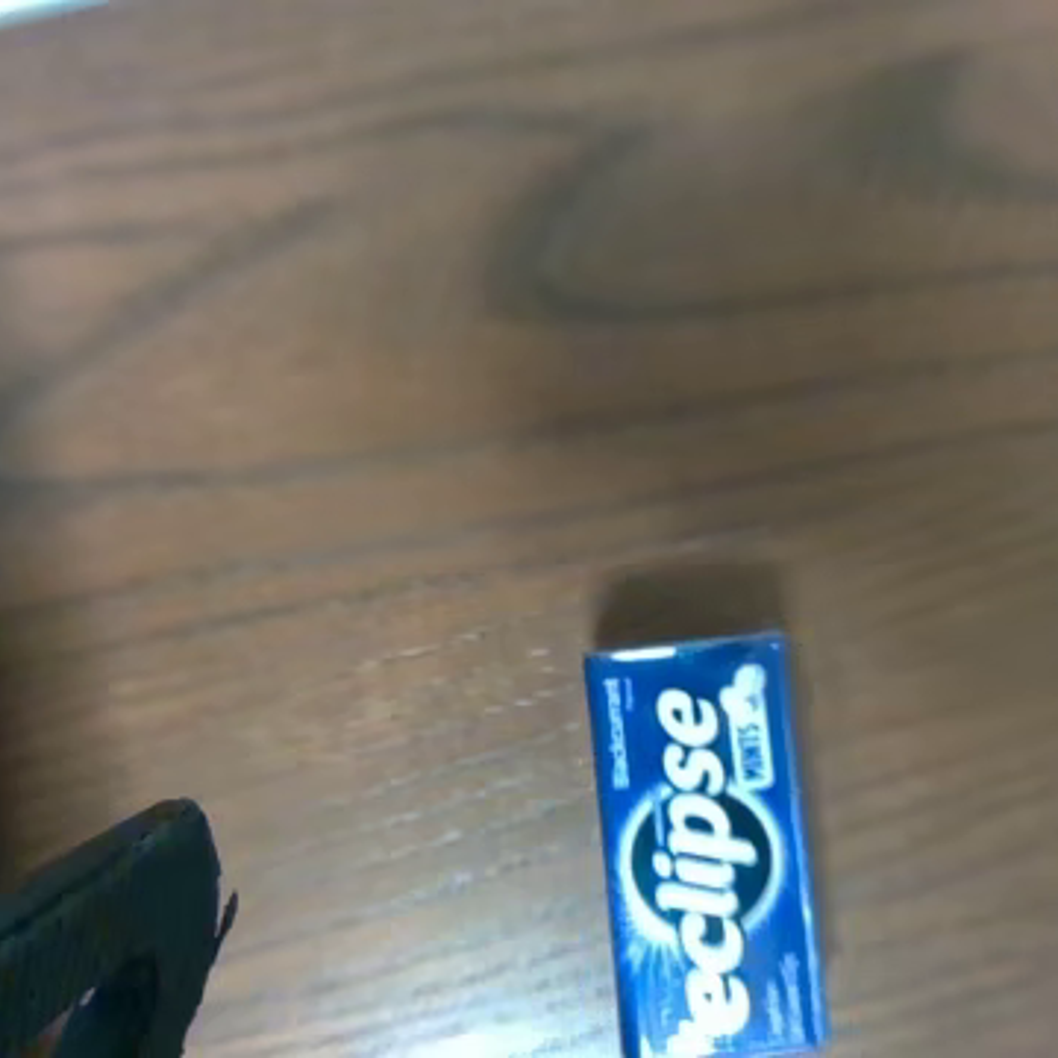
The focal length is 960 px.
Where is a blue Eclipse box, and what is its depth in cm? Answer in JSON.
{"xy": [689, 700], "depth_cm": 18.1}
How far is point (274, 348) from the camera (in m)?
0.214
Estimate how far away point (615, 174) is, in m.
0.218
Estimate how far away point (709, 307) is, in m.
0.214
